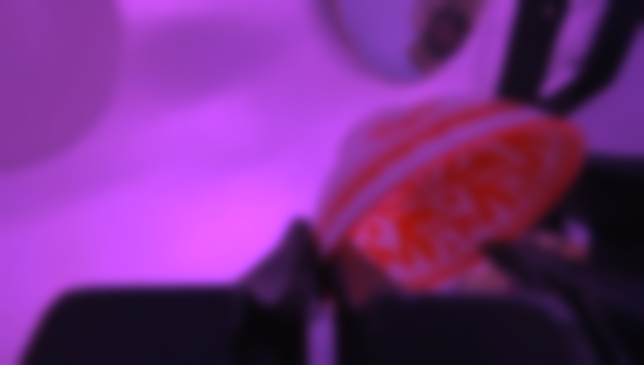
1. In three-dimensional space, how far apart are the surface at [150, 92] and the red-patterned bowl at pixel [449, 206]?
It comes to 0.191 metres.
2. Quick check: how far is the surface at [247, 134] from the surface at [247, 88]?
~0.036 metres
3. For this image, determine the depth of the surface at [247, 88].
The surface at [247, 88] sits about 0.240 metres away.
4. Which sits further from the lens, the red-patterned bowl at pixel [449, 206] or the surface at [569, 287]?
Looks like the red-patterned bowl at pixel [449, 206].
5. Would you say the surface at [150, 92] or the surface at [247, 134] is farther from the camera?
The more distant is the surface at [247, 134].
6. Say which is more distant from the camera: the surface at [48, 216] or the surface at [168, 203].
It's the surface at [168, 203].
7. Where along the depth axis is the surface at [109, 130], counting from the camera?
It's roughly 0.199 metres from the lens.
